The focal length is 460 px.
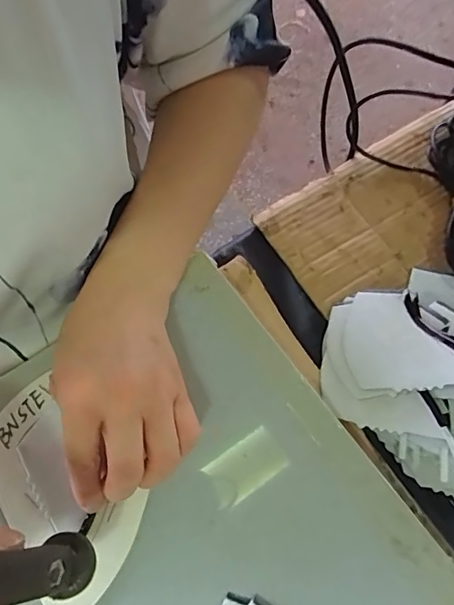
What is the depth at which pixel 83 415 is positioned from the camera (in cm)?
22.7

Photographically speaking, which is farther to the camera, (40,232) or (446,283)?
(446,283)

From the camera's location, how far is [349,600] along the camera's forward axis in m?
0.258

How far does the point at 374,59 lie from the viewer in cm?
142.0

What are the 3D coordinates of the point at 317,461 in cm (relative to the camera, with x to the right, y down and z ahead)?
(5.6, 10.1, 28.6)

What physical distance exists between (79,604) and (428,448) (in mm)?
229

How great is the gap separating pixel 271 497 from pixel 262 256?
0.192 meters

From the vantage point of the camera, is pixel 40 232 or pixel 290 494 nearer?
pixel 40 232

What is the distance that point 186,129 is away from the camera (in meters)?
0.308

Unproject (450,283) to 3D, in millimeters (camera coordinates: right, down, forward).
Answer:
(177, -13, 386)

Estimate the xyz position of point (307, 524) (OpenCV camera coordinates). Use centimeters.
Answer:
(4.9, 13.6, 27.4)

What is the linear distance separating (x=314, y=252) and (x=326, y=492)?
7.48 inches

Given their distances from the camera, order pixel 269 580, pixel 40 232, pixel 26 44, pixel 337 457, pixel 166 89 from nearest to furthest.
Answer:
pixel 26 44
pixel 40 232
pixel 269 580
pixel 337 457
pixel 166 89

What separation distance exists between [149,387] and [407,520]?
175 millimetres

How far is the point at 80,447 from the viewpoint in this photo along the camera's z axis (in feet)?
0.763

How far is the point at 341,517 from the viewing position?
275 millimetres

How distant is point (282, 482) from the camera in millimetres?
283

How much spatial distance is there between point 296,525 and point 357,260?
213 mm

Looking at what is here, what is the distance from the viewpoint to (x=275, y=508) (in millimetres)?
277

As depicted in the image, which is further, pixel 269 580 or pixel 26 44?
pixel 269 580

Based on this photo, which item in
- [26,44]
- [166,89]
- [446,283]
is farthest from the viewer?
[446,283]

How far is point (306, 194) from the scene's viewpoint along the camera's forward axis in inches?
16.24

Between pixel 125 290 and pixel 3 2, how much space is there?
14.3 cm
